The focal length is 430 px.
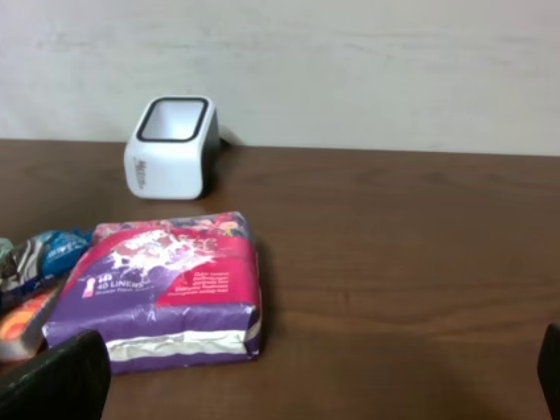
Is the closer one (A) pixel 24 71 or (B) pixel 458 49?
(B) pixel 458 49

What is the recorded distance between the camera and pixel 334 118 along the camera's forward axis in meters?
0.578

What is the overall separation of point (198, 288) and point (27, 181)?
39.6 cm

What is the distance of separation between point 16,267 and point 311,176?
1.065 ft

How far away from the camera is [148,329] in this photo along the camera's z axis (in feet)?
0.893

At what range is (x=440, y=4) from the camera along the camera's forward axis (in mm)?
483

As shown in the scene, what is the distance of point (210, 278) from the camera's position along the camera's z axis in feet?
0.951

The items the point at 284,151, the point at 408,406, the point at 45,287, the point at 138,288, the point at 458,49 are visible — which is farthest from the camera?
the point at 284,151

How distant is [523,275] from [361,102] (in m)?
0.306

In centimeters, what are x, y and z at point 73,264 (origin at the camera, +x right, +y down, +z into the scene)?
(-15.2, 4.1, 33.0)

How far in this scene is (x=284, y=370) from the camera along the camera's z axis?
0.290 metres

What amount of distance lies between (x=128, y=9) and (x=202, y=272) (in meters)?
0.415

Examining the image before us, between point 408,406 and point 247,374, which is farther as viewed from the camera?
point 247,374

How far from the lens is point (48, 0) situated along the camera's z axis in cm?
56.7

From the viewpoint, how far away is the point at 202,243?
1.053 feet

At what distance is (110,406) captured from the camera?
0.912 ft

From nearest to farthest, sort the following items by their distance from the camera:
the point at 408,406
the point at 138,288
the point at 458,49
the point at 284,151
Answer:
the point at 408,406 < the point at 138,288 < the point at 458,49 < the point at 284,151

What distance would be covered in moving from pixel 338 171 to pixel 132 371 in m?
0.340

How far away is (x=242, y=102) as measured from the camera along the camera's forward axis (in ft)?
1.937

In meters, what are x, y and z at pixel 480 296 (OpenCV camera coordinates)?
(0.163, 0.070, 0.334)

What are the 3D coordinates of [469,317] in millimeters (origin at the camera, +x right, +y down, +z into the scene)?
(146, 83, 317)

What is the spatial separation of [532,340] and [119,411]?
285 mm

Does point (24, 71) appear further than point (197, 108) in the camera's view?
Yes
